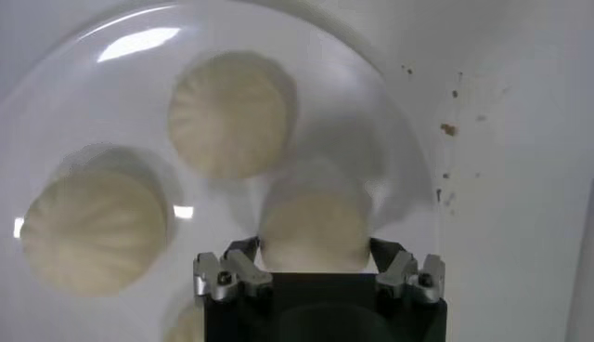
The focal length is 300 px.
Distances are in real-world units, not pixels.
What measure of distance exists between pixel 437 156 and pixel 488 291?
0.130 meters

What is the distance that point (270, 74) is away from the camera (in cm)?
21.6

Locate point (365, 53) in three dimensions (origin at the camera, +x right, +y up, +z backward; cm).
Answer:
(5.0, 9.2, -23.5)

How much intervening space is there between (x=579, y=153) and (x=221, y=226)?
1.030 ft

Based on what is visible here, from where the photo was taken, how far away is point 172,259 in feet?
0.738

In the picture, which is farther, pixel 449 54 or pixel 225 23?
pixel 449 54

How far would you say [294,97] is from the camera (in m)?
0.222

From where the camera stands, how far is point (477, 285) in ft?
0.860

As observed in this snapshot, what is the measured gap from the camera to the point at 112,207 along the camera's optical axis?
197 mm

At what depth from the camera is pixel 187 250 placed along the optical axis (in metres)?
0.226

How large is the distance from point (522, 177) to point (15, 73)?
0.398 metres

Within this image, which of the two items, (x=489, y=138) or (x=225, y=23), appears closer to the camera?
(x=225, y=23)

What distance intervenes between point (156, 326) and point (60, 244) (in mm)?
91

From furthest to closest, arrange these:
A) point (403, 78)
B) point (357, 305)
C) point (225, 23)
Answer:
point (403, 78) > point (225, 23) > point (357, 305)

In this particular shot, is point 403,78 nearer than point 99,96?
No

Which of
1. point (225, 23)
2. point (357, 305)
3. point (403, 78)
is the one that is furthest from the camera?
point (403, 78)

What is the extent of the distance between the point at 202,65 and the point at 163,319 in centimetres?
19.0

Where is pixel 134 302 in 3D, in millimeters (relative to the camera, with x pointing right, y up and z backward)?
(-123, -96, -223)

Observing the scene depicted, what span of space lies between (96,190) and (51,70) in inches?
3.21

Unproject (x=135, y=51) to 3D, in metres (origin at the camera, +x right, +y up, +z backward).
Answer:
(-0.110, 0.081, -0.202)

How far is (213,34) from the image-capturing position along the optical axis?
205 millimetres

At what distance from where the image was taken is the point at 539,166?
10.35 inches

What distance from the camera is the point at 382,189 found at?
0.233 meters
